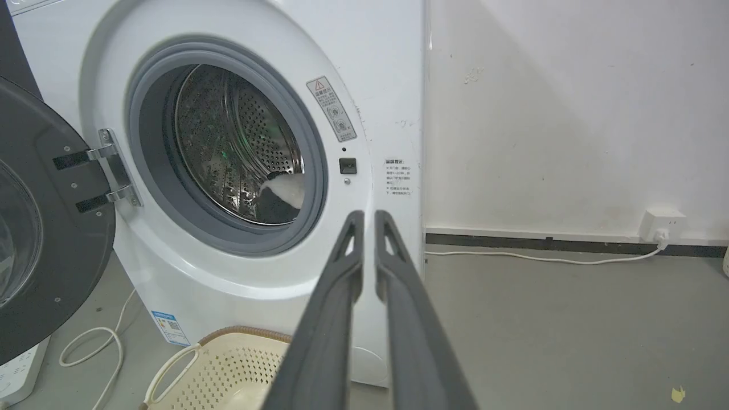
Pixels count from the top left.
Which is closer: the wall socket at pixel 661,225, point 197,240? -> point 197,240
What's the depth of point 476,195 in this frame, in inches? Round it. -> roughly 35 in
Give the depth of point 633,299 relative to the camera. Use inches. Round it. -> roughly 27 in
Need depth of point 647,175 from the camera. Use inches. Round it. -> roughly 29 in
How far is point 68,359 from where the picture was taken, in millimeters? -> roughly 680 mm
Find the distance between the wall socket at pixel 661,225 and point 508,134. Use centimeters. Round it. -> roughly 52 cm
